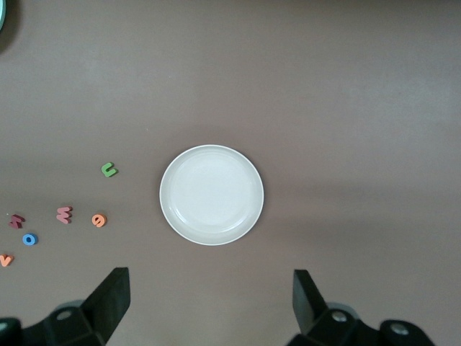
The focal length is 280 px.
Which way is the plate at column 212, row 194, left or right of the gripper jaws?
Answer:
left
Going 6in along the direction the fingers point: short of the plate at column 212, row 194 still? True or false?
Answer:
true
